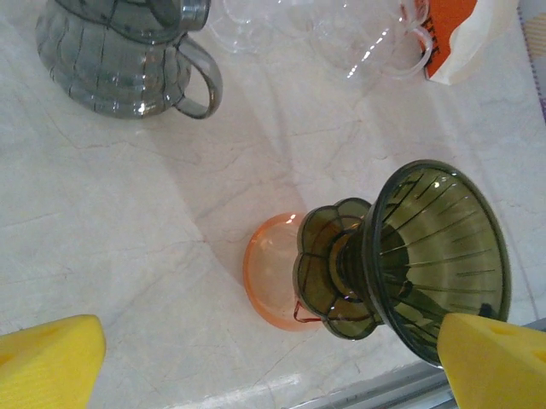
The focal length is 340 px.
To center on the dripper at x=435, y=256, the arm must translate right.
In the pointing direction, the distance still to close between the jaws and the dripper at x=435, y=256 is 111 mm.
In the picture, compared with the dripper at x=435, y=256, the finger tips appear lower.
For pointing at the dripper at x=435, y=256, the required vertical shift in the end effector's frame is down.
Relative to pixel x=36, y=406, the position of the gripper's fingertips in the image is higher.
